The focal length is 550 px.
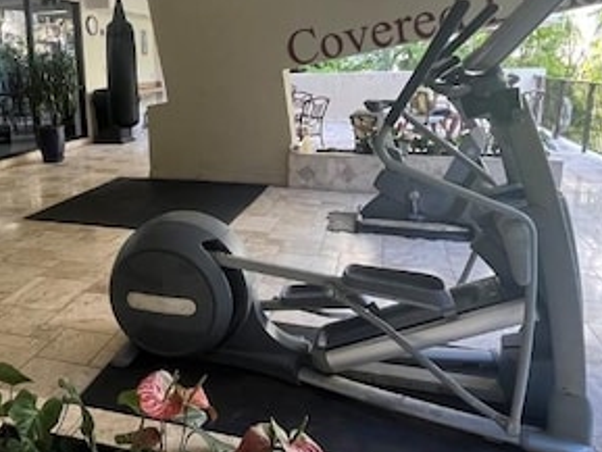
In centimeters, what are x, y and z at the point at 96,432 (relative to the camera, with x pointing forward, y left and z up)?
(146, 57, -56)

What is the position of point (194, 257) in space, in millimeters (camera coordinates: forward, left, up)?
(2273, 468, -123)

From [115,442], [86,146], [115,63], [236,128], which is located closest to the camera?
[115,442]

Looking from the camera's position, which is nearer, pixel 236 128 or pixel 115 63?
pixel 115 63

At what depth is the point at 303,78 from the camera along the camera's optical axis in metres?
10.4

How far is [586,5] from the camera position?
5.27 meters

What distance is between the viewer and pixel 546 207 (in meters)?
2.05

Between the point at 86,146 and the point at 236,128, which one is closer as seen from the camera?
the point at 236,128

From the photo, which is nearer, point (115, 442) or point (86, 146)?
point (115, 442)

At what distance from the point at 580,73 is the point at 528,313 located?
9.83 metres

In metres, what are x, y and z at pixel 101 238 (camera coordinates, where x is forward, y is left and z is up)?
(4.27, 1.66, -0.09)

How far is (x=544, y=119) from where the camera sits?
29.6 ft

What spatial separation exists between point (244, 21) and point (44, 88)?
130 inches

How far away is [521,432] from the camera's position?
2.22 meters

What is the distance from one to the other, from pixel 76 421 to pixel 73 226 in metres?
3.25

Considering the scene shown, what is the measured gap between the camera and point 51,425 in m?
1.26

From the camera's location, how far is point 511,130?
203 cm

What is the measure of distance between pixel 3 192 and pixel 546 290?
5.61 m

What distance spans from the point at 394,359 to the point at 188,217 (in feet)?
3.43

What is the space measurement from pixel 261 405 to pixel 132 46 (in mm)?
2653

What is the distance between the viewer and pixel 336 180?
5.90 metres

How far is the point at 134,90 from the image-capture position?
3.97 m

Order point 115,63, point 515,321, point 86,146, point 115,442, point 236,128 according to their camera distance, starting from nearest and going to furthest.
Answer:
1. point 115,442
2. point 515,321
3. point 115,63
4. point 236,128
5. point 86,146
